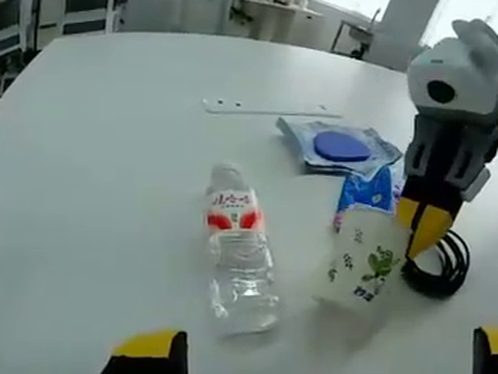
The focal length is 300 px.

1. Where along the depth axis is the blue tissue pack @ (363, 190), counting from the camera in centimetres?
38.8
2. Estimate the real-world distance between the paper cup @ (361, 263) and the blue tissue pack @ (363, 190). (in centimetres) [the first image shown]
20.5
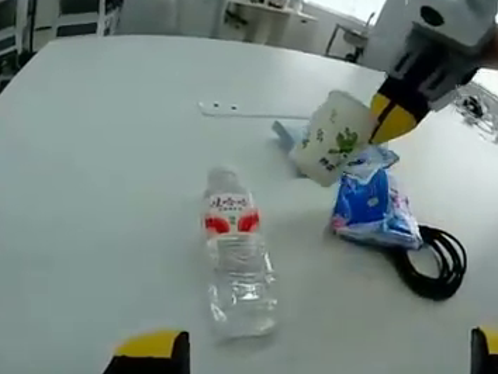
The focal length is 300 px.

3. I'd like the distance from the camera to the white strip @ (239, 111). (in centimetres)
53.1
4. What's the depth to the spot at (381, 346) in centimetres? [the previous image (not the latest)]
22.0
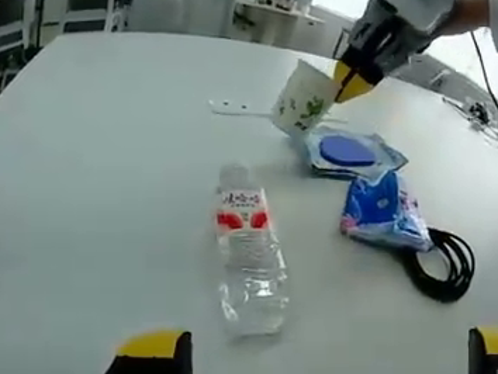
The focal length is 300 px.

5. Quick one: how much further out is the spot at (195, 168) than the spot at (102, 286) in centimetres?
14.7
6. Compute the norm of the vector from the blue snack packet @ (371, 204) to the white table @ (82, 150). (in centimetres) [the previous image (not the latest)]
40.0
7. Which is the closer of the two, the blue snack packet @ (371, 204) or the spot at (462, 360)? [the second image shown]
spot at (462, 360)
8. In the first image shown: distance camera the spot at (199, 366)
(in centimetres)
19.3
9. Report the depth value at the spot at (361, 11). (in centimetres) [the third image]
309.2
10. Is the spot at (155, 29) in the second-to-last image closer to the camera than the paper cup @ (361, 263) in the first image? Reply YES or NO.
NO
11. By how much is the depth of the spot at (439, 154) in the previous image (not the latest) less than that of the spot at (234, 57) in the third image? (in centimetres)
17.6
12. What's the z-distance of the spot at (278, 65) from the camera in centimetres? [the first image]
80.4
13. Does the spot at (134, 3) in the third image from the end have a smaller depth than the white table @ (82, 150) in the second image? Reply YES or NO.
NO
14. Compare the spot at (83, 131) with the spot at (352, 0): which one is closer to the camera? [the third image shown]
spot at (83, 131)
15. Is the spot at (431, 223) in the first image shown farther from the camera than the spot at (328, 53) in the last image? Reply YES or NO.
NO
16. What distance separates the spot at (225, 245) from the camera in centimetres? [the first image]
22.6
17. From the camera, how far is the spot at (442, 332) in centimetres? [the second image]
23.5
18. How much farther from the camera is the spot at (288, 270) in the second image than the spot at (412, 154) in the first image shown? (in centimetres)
4.8
